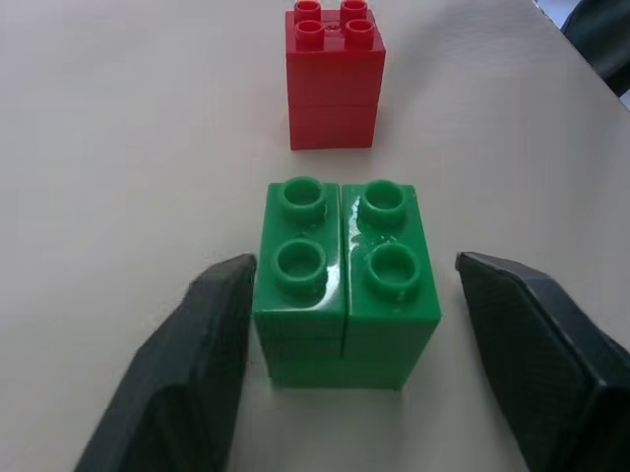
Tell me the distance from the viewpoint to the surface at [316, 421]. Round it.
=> ~9 cm
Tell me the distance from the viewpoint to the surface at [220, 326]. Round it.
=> ~7 cm
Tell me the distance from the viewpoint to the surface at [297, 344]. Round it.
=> ~8 cm
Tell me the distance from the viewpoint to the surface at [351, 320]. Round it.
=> ~7 cm
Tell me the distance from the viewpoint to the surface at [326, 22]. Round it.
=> ~14 cm
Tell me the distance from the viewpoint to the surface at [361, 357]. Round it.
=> ~8 cm
